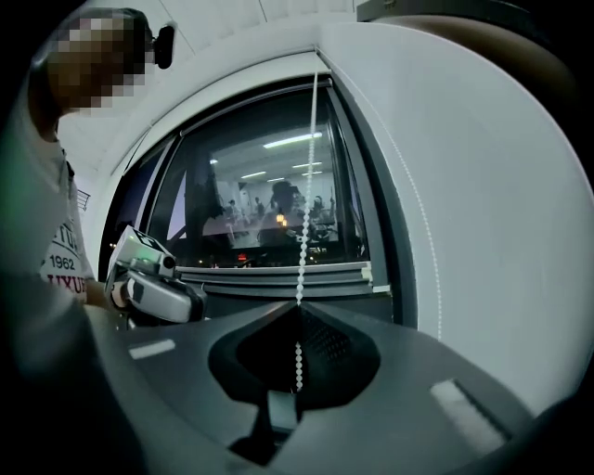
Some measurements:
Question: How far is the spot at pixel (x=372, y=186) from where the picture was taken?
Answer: The spot at pixel (x=372, y=186) sits about 28.1 centimeters away.

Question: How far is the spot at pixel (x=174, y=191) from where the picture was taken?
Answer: The spot at pixel (x=174, y=191) sits about 47.0 centimeters away.

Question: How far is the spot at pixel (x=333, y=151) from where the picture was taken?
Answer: The spot at pixel (x=333, y=151) sits about 34.8 centimeters away.

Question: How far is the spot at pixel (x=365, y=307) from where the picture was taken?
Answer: The spot at pixel (x=365, y=307) sits about 23.7 centimeters away.

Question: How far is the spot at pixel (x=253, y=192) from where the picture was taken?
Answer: The spot at pixel (x=253, y=192) sits about 37.8 centimeters away.

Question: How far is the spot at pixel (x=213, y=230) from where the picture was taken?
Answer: The spot at pixel (x=213, y=230) sits about 36.9 centimeters away.

